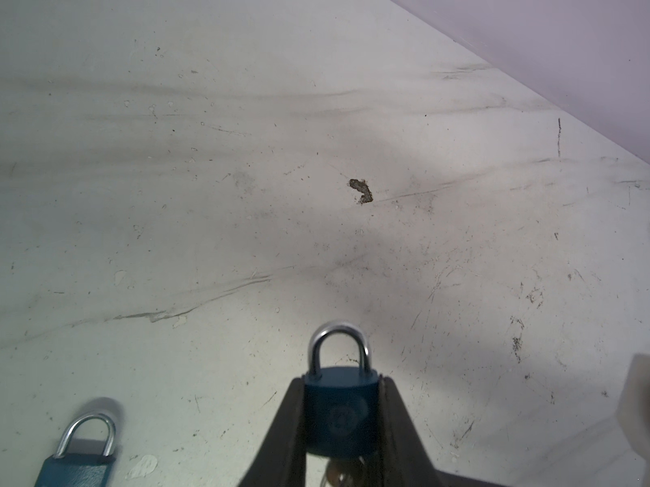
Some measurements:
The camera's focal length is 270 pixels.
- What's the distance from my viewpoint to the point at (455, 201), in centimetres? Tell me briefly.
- The range from the camera to the point at (455, 201) is 33.1 centimetres.
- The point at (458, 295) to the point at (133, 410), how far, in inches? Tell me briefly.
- The point at (458, 295) and the point at (133, 410) are 12.3 inches apart.
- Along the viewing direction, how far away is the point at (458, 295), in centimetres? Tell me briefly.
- Along the camera's viewing axis, the point at (458, 295) is 30.5 centimetres out.
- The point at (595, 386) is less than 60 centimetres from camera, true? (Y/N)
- Y
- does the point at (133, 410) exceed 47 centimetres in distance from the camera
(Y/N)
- N
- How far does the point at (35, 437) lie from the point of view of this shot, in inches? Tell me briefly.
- The range from the camera to the point at (35, 437) is 7.7 inches.
